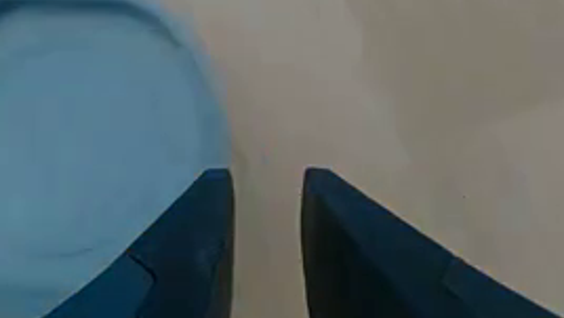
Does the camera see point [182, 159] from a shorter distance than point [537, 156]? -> Yes
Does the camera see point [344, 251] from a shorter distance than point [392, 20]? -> Yes
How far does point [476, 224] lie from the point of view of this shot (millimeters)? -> 155 mm
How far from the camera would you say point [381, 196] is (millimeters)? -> 155 mm
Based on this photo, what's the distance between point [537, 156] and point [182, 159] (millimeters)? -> 78 mm
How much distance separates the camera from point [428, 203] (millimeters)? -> 155 mm
